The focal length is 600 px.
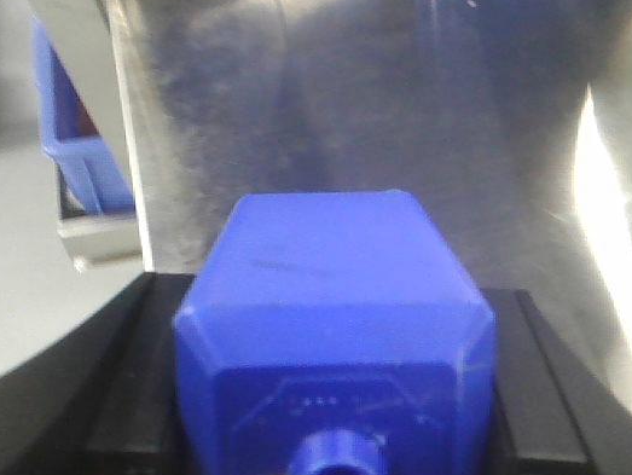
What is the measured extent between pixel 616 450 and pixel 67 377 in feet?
0.220

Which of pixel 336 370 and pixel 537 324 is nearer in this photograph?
pixel 336 370

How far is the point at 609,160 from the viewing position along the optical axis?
1.148 feet

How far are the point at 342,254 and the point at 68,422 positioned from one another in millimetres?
45

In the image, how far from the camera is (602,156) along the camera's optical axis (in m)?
0.352

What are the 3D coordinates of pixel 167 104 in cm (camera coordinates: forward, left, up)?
(37.0, 9.3, 8.3)

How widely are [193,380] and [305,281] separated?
0.020 m

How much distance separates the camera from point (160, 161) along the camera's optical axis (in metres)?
0.348

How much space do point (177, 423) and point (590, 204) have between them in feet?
1.012

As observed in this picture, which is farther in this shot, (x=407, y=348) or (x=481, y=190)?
(x=481, y=190)

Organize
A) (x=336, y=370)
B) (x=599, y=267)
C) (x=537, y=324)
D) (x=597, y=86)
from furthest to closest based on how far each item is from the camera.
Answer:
(x=597, y=86), (x=599, y=267), (x=537, y=324), (x=336, y=370)

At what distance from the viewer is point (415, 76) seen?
1.256 ft

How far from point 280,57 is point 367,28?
6.7cm

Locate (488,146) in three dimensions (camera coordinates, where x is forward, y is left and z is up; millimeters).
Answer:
(354, -104, 54)

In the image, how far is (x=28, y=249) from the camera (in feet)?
3.683

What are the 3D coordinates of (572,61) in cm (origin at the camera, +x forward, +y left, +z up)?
(39.2, -17.2, 11.8)

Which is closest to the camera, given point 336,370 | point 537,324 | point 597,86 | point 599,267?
point 336,370

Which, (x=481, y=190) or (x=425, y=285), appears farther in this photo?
(x=481, y=190)

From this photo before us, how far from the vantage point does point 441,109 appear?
369mm

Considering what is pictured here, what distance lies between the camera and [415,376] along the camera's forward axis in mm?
76

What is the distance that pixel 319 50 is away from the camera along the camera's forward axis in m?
0.395

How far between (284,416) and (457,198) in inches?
10.84

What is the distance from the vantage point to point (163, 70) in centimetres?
38.4
